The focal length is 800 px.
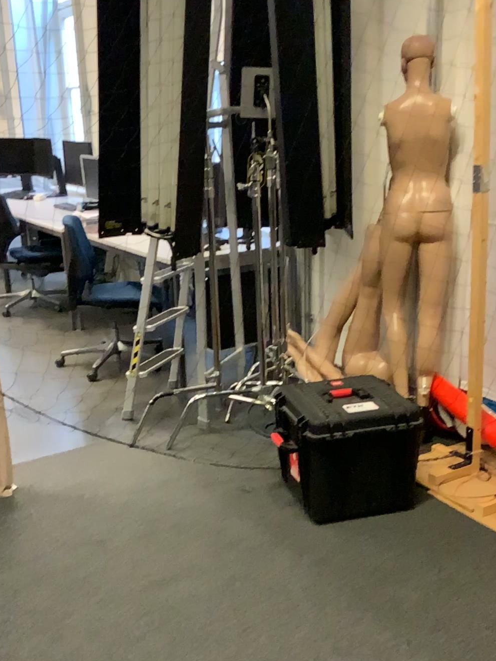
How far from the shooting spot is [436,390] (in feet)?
11.6

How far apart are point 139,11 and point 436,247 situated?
159 centimetres

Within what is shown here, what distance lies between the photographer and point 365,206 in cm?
416

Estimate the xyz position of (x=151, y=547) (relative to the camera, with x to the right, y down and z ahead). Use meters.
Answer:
(-0.35, 0.78, 2.84)

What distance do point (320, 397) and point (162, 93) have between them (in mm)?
1479

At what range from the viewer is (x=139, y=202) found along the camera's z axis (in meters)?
3.65

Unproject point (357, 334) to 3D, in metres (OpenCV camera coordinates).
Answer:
(0.55, 0.02, 4.00)

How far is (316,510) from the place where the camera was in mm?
2941

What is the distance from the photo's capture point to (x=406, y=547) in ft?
9.14

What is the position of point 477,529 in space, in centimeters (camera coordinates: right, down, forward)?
(84, 73, 288)

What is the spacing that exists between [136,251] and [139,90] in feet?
2.39

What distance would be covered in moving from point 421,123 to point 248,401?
5.32 feet

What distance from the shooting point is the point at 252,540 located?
9.42 feet

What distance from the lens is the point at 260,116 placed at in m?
4.00

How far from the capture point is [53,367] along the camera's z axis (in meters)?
4.72

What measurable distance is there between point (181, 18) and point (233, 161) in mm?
897

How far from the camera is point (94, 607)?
97.7 inches
